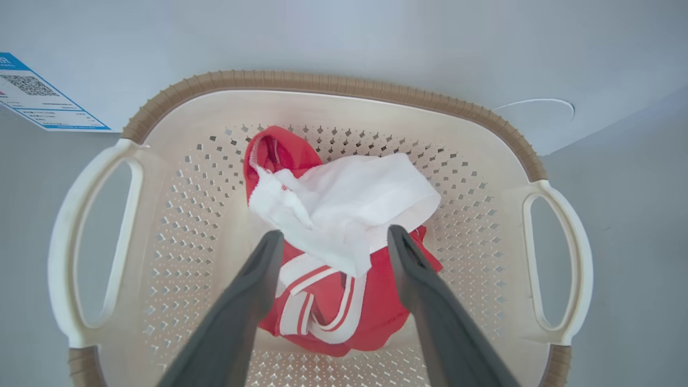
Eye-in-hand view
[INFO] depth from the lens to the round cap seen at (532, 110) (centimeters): 24.7
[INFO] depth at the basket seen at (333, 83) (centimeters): 18.5
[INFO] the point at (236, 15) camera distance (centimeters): 14.0
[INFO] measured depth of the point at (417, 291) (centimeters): 7.2
